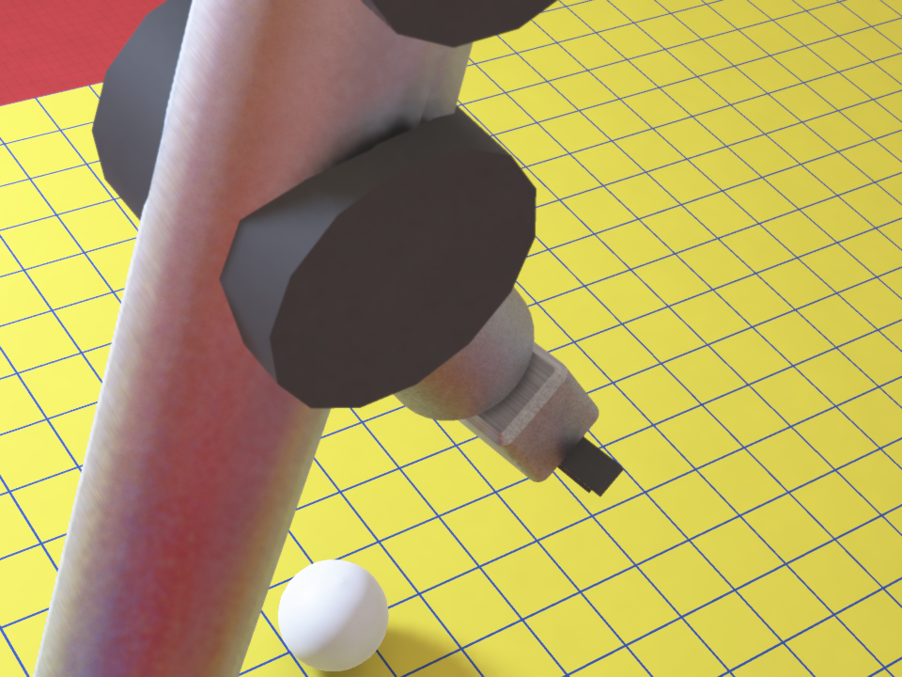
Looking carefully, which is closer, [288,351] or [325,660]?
[288,351]

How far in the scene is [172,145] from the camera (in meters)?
0.52

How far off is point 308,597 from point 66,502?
0.21m

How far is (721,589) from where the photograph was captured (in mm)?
1200

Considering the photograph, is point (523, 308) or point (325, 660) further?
point (325, 660)

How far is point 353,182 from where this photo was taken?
1.631 ft

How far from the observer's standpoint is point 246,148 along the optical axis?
0.50 m

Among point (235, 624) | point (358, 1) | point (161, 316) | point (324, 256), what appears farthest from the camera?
point (235, 624)

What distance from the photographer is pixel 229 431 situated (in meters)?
0.56

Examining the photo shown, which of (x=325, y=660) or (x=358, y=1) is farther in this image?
(x=325, y=660)

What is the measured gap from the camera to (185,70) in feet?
1.67

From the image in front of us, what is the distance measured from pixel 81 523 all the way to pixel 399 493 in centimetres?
60.9

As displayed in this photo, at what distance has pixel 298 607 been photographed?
1.05m

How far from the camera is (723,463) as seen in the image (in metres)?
1.29

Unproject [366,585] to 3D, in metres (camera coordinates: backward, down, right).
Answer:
(-1.064, 0.159, -0.054)

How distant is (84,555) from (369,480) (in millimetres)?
606

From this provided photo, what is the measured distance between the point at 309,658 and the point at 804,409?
0.50m

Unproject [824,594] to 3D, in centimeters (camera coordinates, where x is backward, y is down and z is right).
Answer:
(-121.2, 18.7, 27.3)

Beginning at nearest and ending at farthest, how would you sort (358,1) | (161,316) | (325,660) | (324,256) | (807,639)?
(358,1) → (324,256) → (161,316) → (325,660) → (807,639)

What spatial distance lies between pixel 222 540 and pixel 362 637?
473mm

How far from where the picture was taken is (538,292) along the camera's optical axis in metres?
1.41

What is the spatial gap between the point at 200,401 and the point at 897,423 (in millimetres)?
924

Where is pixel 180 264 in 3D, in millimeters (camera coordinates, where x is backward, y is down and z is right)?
(-531, -24, -87)
